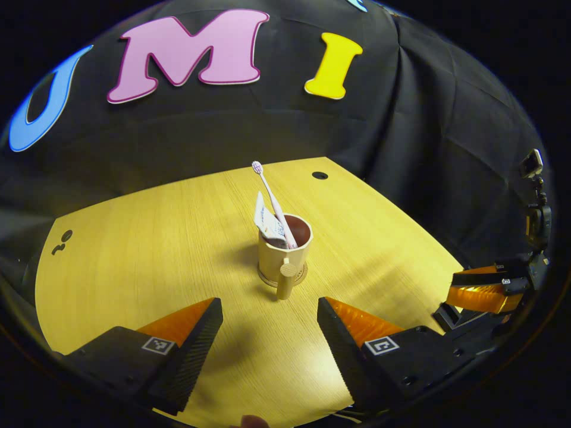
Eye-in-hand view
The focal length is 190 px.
How much distance separates the camera from the counter at pixel (147, 249), in centimetres? 31.8 centimetres
In this picture, how far from the camera is the cup at pixel (284, 254), in centimetres? 23.5 centimetres
I'd like the distance from the camera to the spot at pixel (339, 150). I need it in centimetres. 68.2 centimetres
Which one's further back, the spot at pixel (235, 181) or the spot at pixel (138, 136)? the spot at pixel (235, 181)
Which is nearest the camera out of the spot at pixel (241, 336) and the spot at pixel (392, 332)? the spot at pixel (392, 332)
Which one is less deep in the scene, the spot at pixel (307, 265) or the spot at pixel (342, 217)? the spot at pixel (307, 265)
